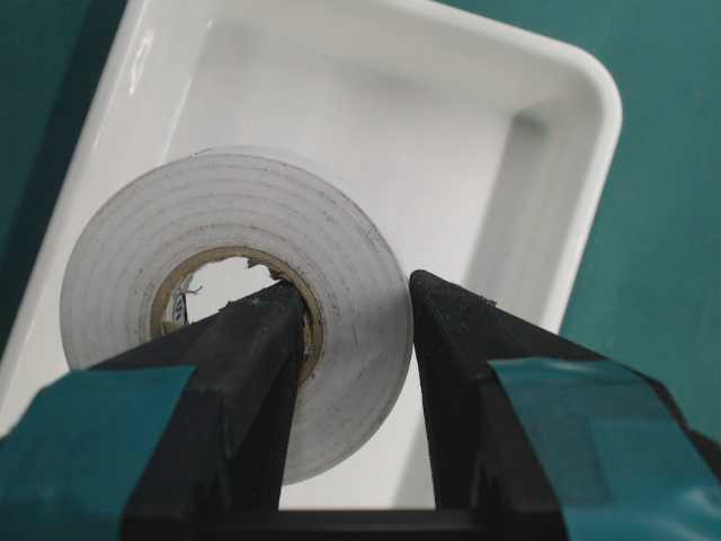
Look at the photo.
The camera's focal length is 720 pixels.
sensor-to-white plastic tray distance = 14.0 inches
